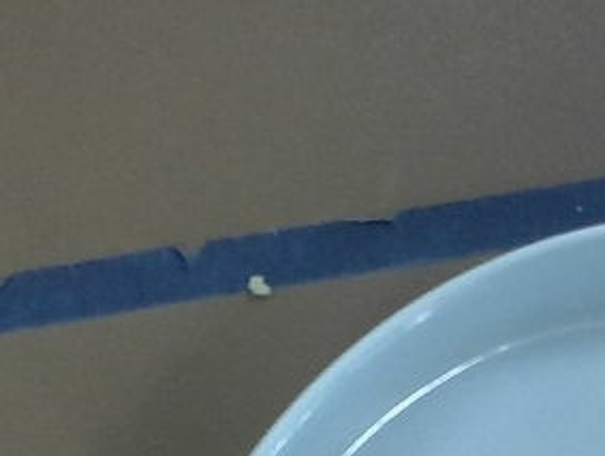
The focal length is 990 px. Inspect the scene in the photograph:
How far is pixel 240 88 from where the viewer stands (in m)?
0.175

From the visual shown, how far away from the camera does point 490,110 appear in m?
0.182

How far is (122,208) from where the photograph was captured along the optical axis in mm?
167

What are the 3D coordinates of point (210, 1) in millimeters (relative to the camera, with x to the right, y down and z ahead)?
(-16, -40, 178)

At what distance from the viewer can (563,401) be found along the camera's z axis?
0.540 ft

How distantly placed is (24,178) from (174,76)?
3.2 centimetres

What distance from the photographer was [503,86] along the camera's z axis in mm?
184

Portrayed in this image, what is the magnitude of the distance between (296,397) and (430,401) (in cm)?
2.2

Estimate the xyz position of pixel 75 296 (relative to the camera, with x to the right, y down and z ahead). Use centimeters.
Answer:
(-3.8, 1.1, 16.2)

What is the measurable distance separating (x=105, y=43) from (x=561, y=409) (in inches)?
3.84

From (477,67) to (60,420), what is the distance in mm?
95

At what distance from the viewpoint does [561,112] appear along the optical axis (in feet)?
0.605

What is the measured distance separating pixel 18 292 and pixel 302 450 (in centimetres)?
5.3

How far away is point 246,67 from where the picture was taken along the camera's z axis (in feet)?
0.578

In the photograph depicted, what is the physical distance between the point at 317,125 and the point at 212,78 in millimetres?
20

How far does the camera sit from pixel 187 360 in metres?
0.163

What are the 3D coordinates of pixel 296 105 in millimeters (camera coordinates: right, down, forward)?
(-1, -21, 176)

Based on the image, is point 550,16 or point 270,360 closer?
point 270,360

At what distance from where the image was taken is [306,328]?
16.8cm
